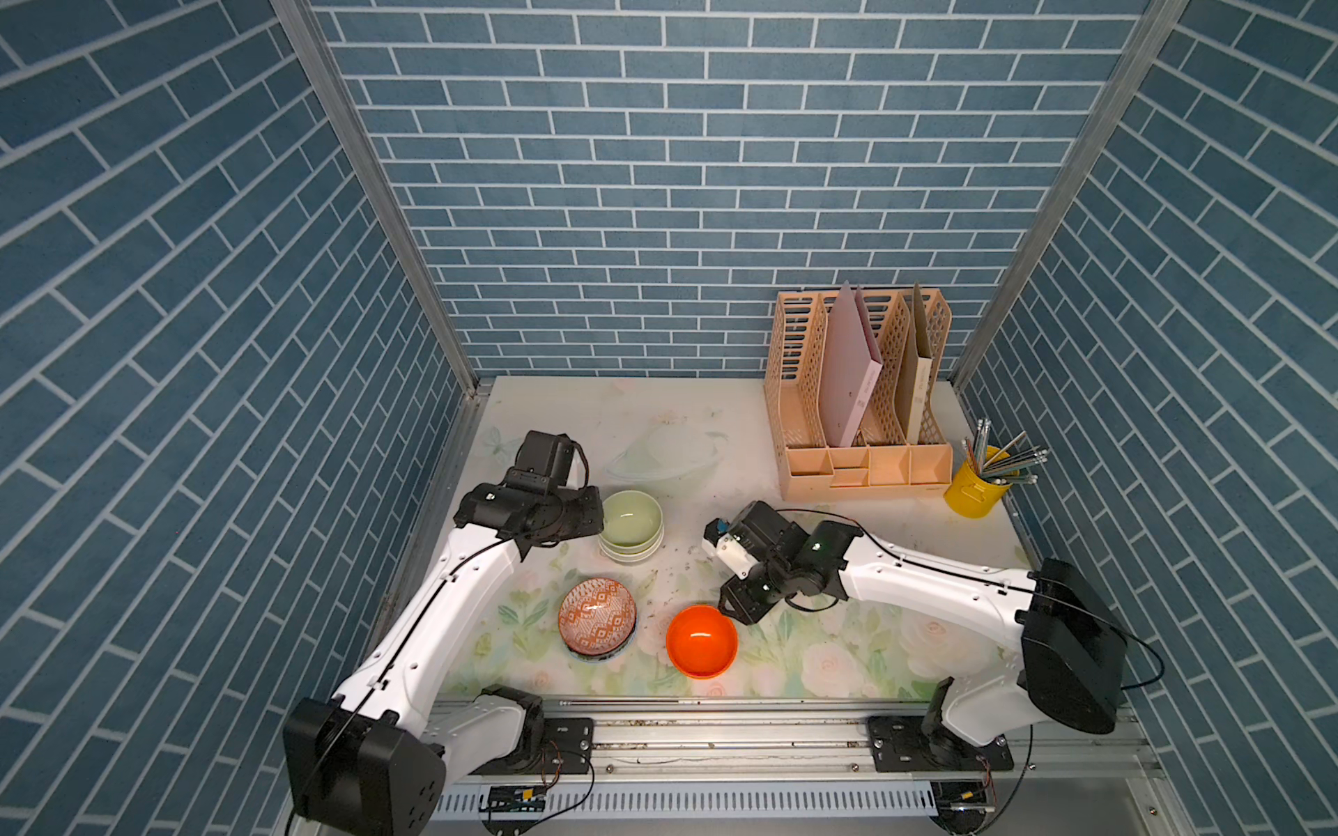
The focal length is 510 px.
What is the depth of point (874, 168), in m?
0.884
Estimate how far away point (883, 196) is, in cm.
92.3
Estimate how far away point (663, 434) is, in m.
1.144
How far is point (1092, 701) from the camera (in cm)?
42.4
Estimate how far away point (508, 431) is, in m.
1.143
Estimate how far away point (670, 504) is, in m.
1.034
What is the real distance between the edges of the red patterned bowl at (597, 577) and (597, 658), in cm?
12.0
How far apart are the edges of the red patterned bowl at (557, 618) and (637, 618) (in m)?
0.125
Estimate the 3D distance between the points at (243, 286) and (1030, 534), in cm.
135.5
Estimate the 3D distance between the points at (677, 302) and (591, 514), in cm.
56.3
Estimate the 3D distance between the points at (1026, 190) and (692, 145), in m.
0.602
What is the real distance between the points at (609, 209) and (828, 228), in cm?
41.1
